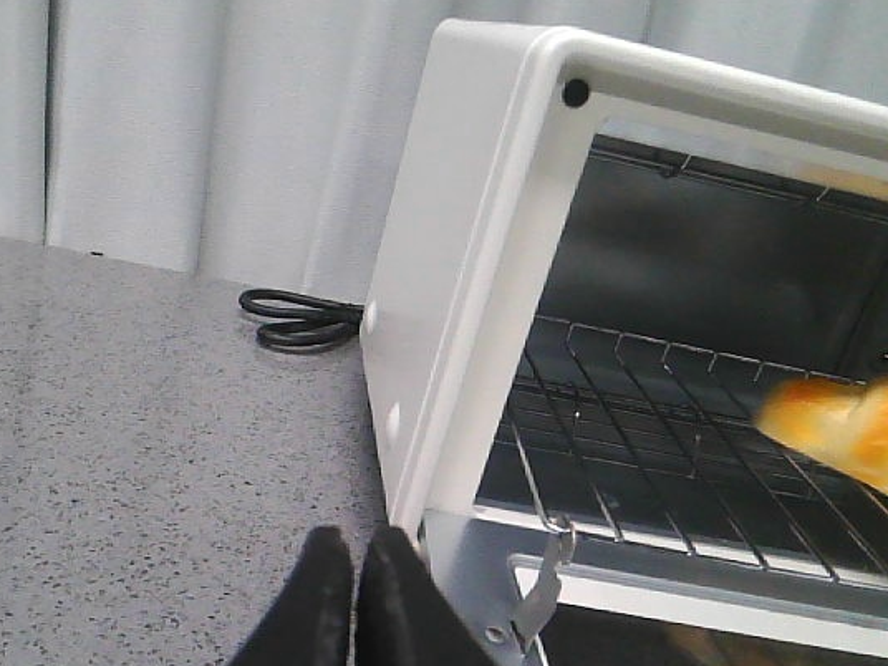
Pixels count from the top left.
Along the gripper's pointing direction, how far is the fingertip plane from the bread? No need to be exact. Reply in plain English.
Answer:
About 17 cm, forward only.
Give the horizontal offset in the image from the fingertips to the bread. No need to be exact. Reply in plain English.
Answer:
Should be 17 cm to the right.
